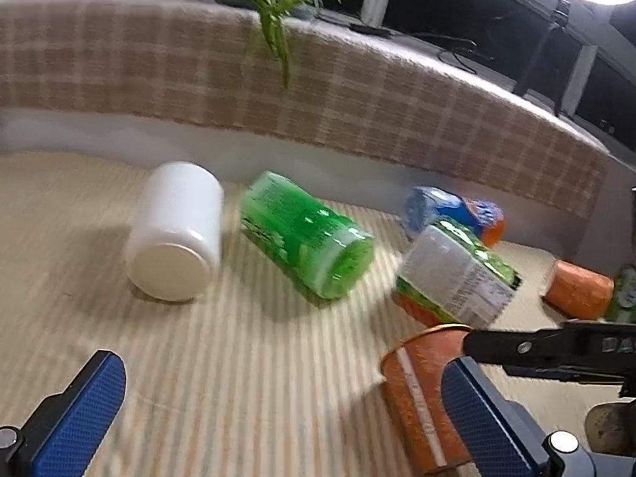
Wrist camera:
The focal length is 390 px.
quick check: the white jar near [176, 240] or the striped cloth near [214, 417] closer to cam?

striped cloth

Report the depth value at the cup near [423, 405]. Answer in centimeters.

22.3

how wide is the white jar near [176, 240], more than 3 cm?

yes

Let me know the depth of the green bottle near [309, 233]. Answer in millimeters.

306

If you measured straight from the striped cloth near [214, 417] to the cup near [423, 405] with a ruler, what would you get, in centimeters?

13.1

